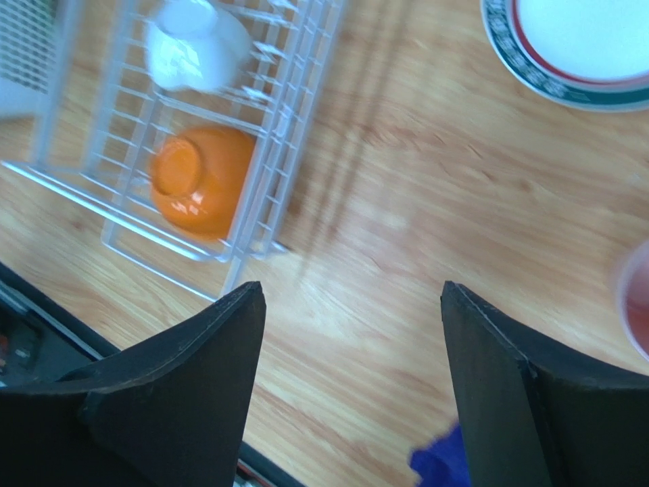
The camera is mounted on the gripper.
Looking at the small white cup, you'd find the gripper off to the right in this shot.
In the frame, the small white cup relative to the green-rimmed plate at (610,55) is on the left.
